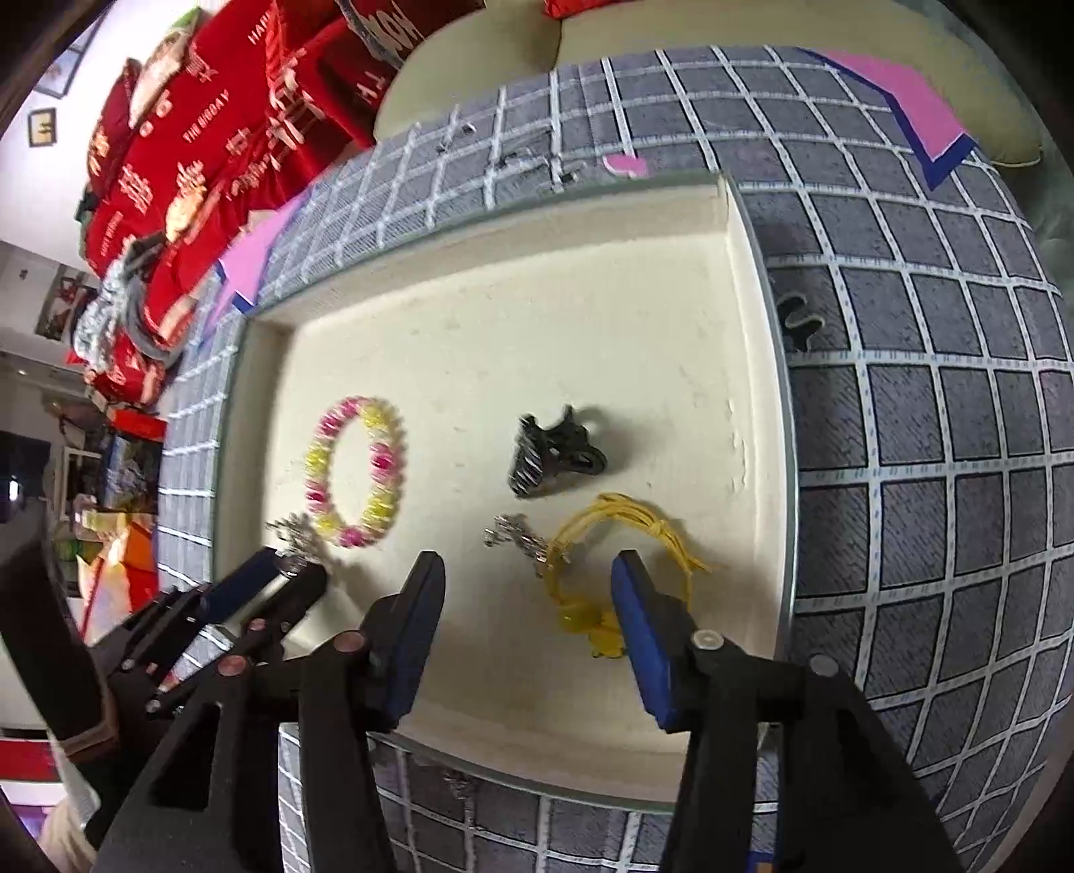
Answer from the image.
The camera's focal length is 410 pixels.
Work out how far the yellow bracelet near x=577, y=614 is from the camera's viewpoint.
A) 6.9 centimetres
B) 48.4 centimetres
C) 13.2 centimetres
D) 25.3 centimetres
C) 13.2 centimetres
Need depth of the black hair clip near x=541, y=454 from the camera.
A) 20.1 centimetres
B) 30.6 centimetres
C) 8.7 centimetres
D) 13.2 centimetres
D) 13.2 centimetres
